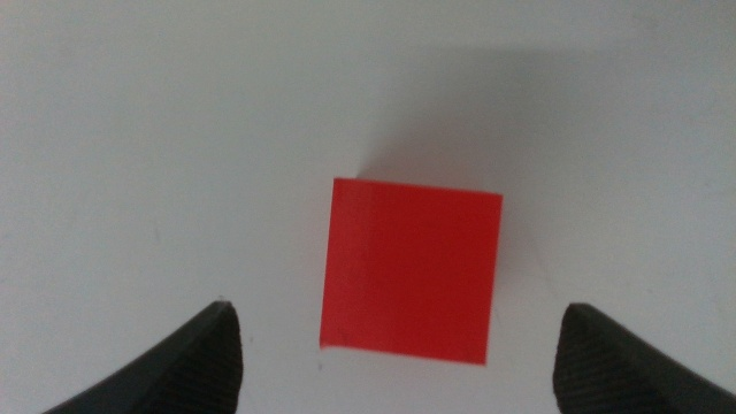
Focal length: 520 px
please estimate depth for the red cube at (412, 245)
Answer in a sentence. Measured from the camera, the red cube at (412, 245) is 15.6 cm away.
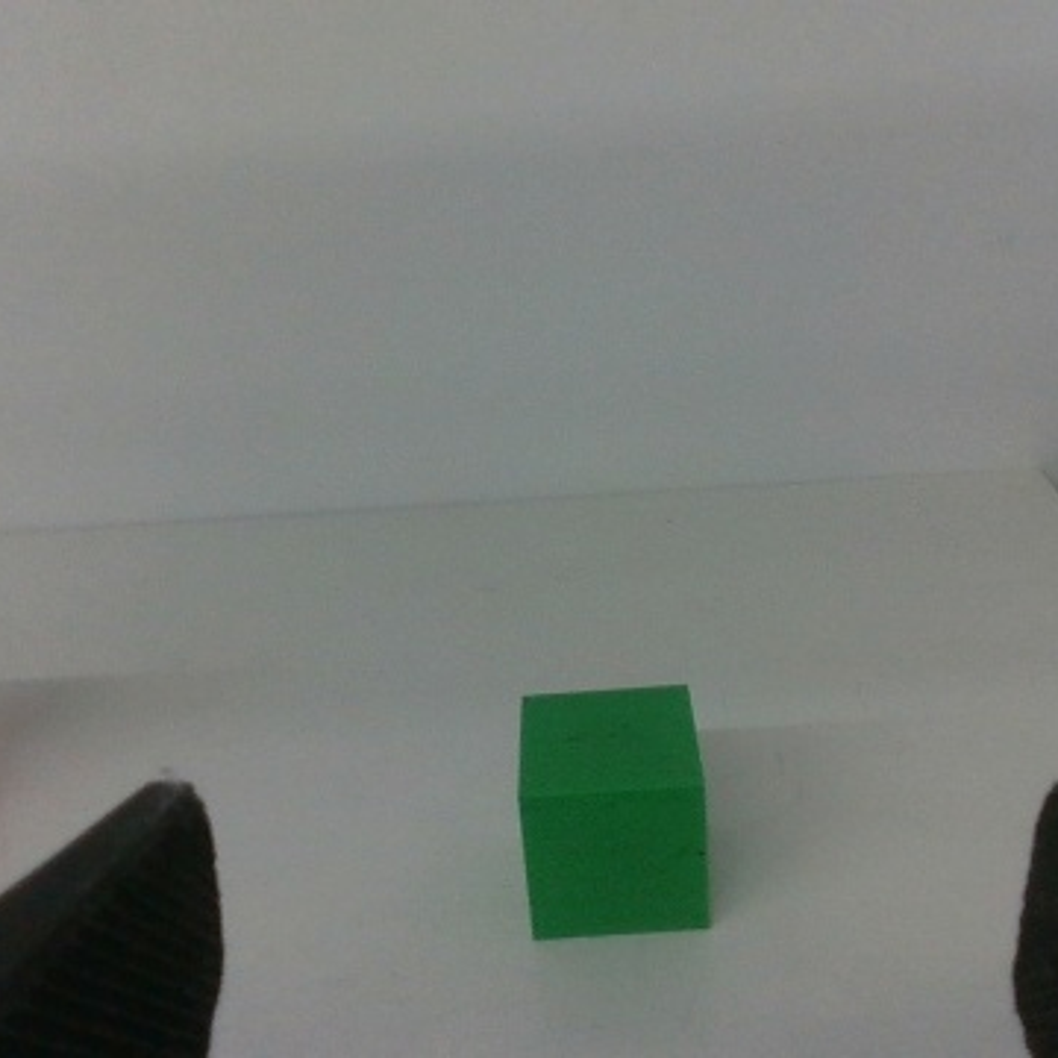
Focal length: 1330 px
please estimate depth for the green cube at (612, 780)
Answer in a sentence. Measured from the camera, the green cube at (612, 780) is 35.7 cm away.
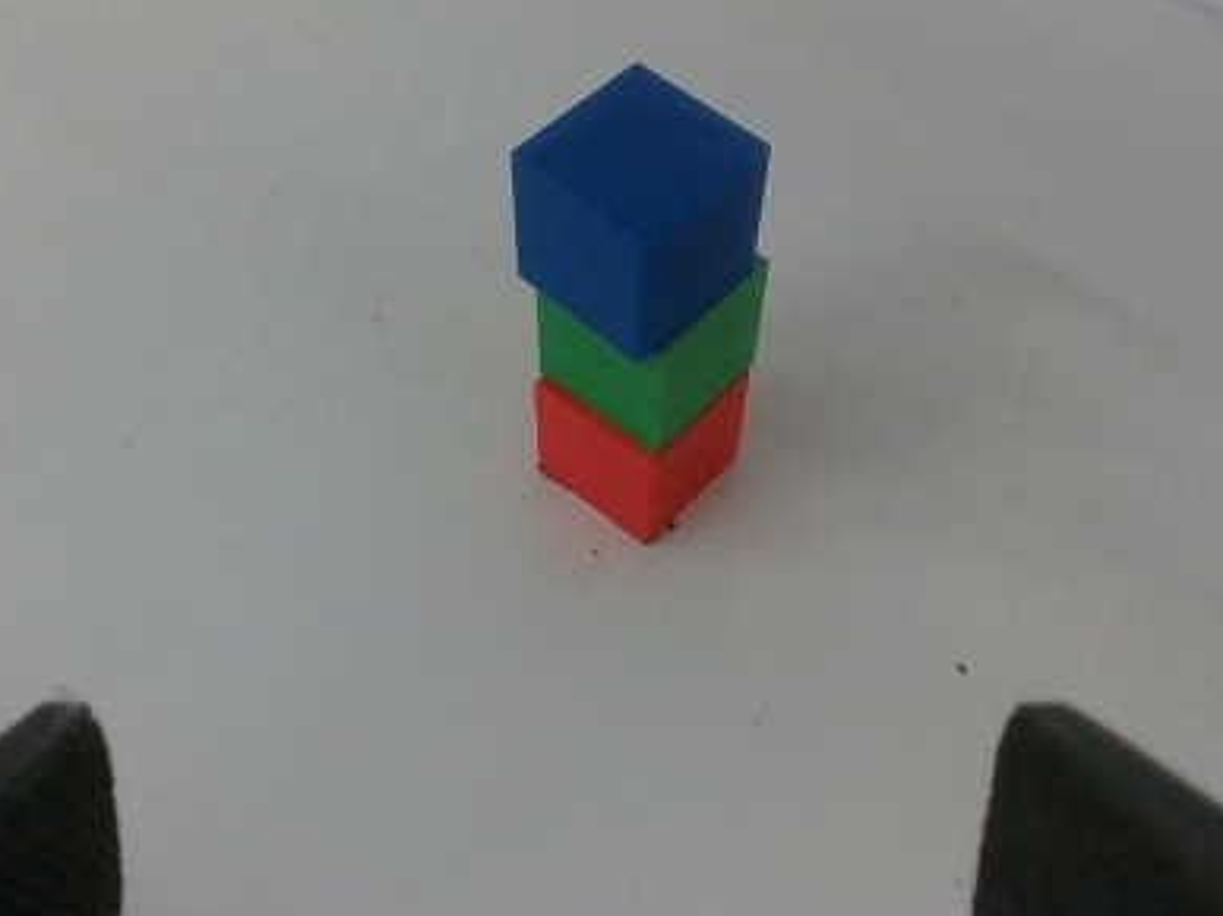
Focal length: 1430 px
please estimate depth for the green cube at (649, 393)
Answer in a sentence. Measured from the camera, the green cube at (649, 393) is 41.7 cm away.
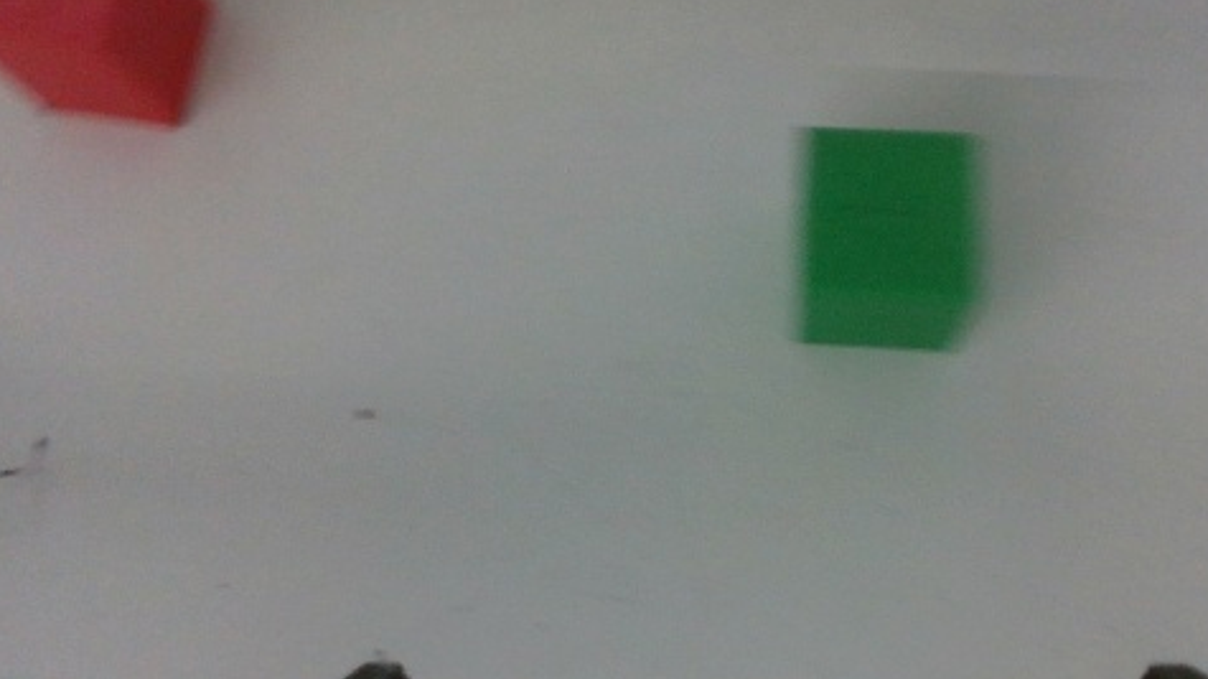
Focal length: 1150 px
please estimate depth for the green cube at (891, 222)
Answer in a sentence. Measured from the camera, the green cube at (891, 222) is 32.6 cm away.
